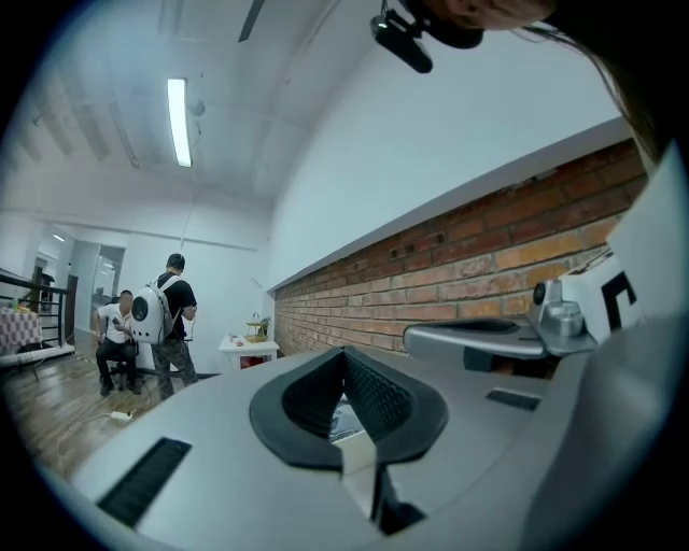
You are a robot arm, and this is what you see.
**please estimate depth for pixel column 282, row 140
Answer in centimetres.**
around 164.7 centimetres

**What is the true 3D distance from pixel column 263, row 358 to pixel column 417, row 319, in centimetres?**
around 214.7 centimetres

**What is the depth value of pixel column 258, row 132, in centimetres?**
around 149.7 centimetres

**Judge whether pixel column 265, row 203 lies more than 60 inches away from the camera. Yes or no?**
yes

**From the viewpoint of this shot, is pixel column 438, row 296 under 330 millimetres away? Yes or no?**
no

